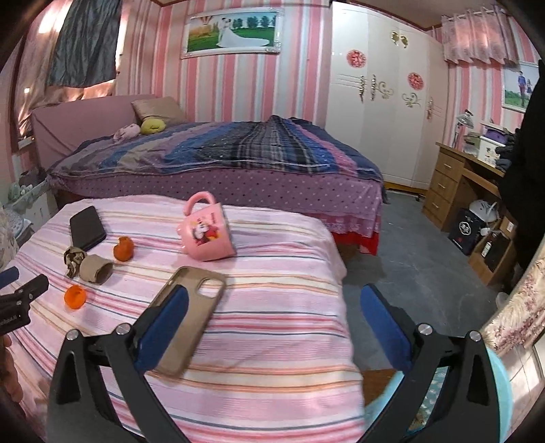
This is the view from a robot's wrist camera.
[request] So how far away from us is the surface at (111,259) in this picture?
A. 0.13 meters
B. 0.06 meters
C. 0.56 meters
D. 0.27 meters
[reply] D.
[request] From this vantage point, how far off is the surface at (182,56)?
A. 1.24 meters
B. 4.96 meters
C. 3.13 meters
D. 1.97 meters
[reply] D.
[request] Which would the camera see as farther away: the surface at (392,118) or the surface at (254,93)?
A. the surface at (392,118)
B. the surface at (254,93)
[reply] B.
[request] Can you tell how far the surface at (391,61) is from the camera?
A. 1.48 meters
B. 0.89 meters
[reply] A.
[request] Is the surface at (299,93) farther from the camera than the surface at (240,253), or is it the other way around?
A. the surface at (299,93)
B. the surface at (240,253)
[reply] A.
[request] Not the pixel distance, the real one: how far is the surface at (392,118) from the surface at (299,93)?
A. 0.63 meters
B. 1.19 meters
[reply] B.
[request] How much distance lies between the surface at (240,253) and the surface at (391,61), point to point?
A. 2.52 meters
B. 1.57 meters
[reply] A.
